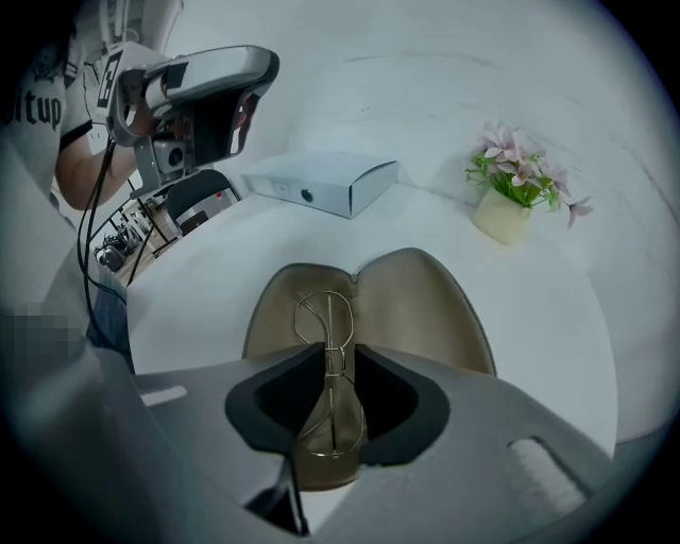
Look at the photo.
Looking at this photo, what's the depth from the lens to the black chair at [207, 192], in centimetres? 70.1 cm.
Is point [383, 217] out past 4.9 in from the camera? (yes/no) Yes.
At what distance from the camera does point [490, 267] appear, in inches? 7.4 in.
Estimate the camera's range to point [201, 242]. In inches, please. 10.2 in.
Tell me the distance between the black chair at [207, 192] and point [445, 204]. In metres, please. 1.095 m.
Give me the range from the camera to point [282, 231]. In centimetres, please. 25.7 cm.
